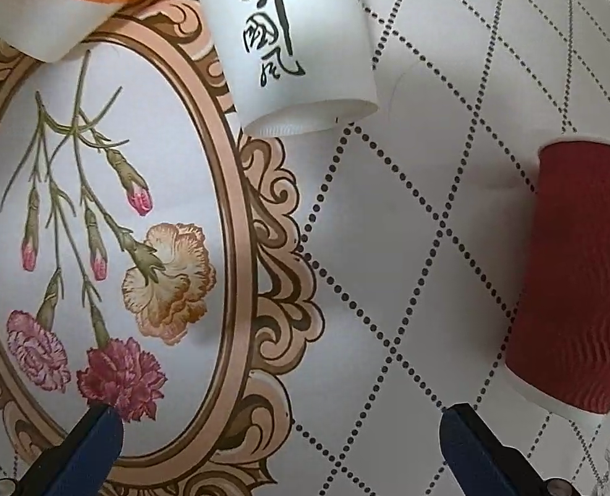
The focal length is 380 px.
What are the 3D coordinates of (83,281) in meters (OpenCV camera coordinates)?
(-0.107, 0.014, 0.162)

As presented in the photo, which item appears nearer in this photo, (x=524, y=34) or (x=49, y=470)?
(x=49, y=470)

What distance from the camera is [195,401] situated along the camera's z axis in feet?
0.553

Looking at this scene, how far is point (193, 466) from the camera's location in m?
0.167

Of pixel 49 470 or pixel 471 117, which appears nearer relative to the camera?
pixel 49 470

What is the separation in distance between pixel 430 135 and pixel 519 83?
0.245 feet

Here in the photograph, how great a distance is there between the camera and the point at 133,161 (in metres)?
0.166

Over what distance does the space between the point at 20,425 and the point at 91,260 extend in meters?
0.115

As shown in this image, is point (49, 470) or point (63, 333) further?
point (63, 333)

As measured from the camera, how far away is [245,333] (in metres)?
0.172

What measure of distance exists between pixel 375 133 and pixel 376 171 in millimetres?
19

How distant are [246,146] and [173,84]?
0.050m

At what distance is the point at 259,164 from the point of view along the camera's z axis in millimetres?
173

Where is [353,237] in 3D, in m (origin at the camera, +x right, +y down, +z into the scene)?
(0.022, -0.005, 0.175)

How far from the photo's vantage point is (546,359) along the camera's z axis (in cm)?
14.1

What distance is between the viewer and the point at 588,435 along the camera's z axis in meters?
0.179

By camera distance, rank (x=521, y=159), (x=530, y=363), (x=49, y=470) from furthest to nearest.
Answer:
(x=521, y=159), (x=530, y=363), (x=49, y=470)

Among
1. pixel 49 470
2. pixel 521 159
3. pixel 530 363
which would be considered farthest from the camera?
pixel 521 159

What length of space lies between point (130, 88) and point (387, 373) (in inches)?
7.50

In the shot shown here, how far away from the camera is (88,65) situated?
6.50 inches

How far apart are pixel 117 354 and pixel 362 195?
0.141 meters

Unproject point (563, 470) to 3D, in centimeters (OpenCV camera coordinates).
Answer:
(17.8, 13.9, 17.8)

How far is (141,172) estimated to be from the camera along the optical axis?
0.166 m
